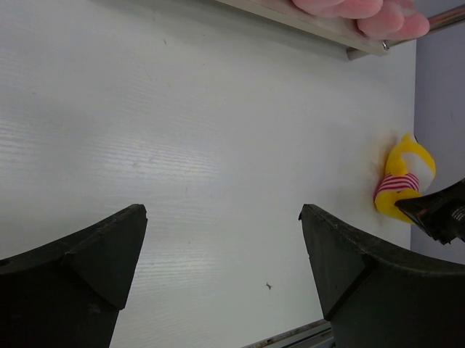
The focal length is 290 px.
The straight-line distance between the gripper tips and the pink toy at (397, 22) is 375mm.
